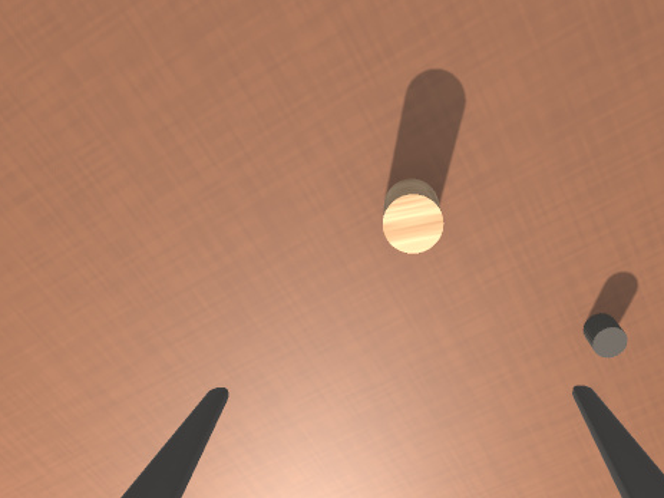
What is the current distance between the fingertips and the cylinder, in m? A rough figure will do. Tell me briefly.
Answer: Around 0.12 meters, I'd say.
How far across, left or right, is the cap from the jaws, in m? A rough figure will do. Tell me briefly.
Answer: Close to 0.10 meters to the right.
Aligning with the surface at (131,45). Lateral correction? Vertical correction, in m? A rough figure will do. Reply in plain English.
Answer: Needs 0.11 meters to the left and 0.08 meters up to point at the surface at (131,45).
What is the lateral distance, with direction, from the gripper tips to the surface at (340,383), in m? A rough figure will do. Tell me briefly.
Answer: 0.03 meters to the left or so.
